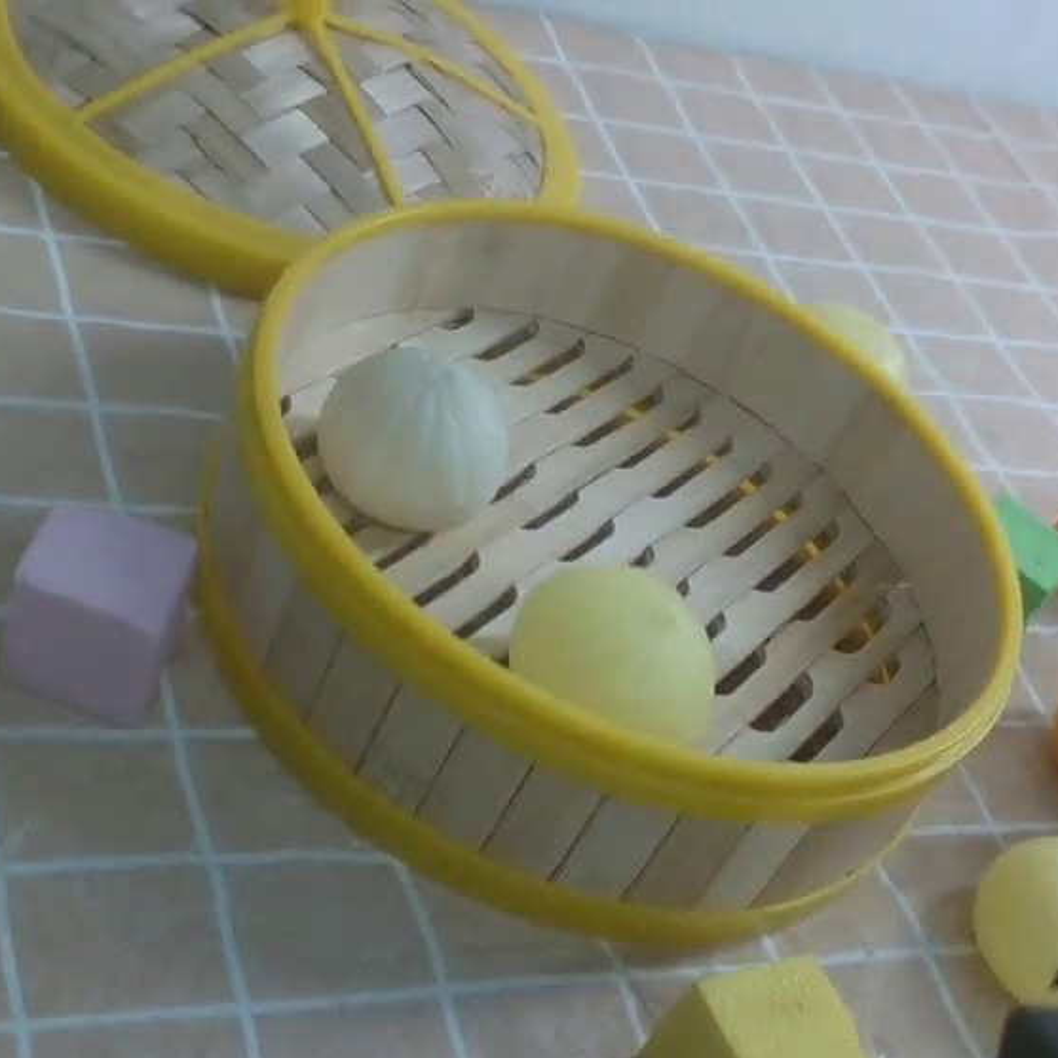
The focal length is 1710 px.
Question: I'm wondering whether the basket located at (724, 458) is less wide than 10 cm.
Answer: no

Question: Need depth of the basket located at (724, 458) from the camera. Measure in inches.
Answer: Roughly 21.0 in from the viewpoint.

